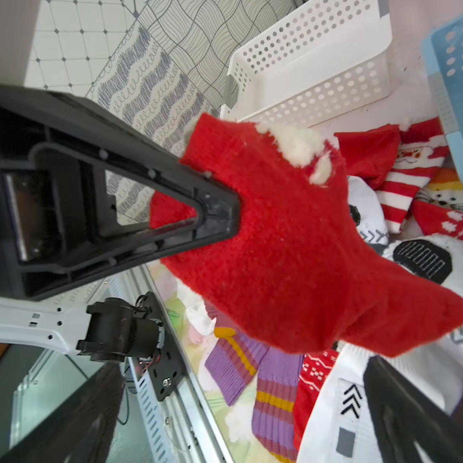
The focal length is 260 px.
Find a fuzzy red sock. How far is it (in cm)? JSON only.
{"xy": [293, 249], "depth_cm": 9.4}
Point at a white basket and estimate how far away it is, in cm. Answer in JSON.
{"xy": [313, 93], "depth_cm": 40.0}
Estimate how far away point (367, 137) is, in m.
0.36
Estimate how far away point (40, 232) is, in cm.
9.0
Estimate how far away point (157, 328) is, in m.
0.48
